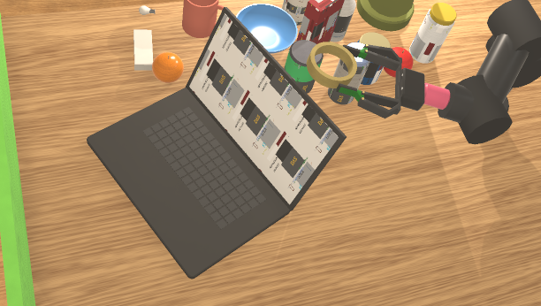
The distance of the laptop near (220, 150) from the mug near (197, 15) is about 0.32 meters.
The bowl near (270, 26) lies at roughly 1.53 meters from the camera.
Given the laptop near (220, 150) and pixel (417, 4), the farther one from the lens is pixel (417, 4).
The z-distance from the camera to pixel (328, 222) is 1.29 meters.
